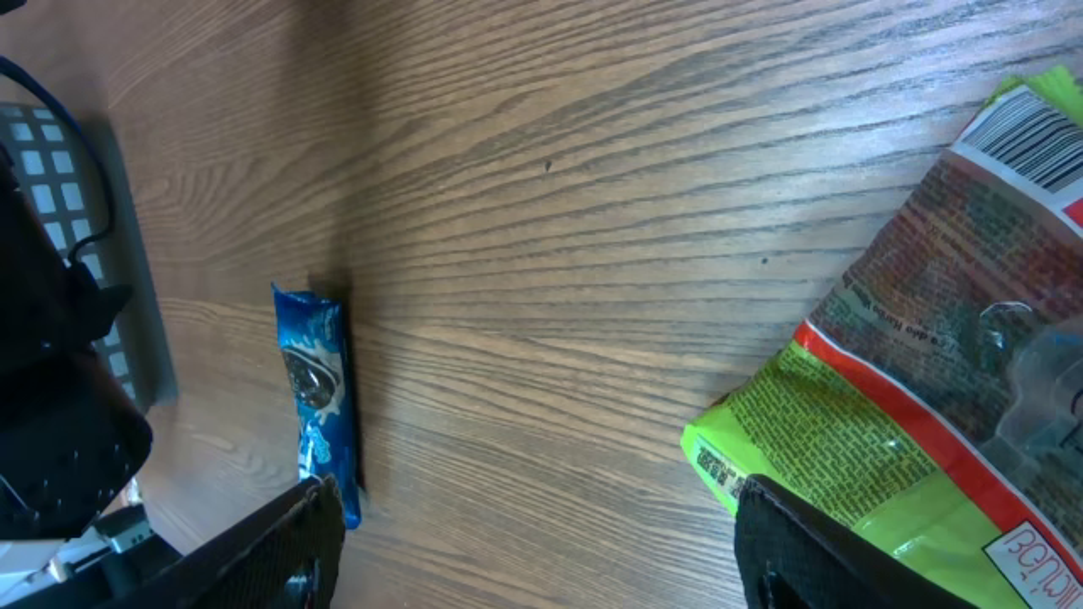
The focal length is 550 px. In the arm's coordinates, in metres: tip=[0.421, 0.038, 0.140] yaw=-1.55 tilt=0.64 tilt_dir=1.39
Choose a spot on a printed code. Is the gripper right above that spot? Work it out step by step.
Printed code: pixel (1028, 136)
Spot straight below the gripper: (765, 300)
Offset right in the picture ≈ 0.062 m
Offset up in the picture ≈ 0.061 m
Picture right, in the arm's axes = (cos(yaw), sin(yaw)) = (cos(-1.55), sin(-1.55)) = (0.021, -1.000)
Picture up, in the arm's axes = (-sin(yaw), cos(yaw)) = (1.000, 0.021)
Move = offset right * picture right + offset up * picture up = 0.062 * (0.021, -1.000) + 0.061 * (1.000, 0.021) = (0.062, -0.061) m
Target = tip + move = (0.421, 0.038) + (0.062, -0.061) = (0.483, -0.023) m
Length of the move = sqrt(0.062^2 + (-0.061)^2) = 0.087 m
Lined up (within 0.02 m)? 0.087 >= 0.02, so no
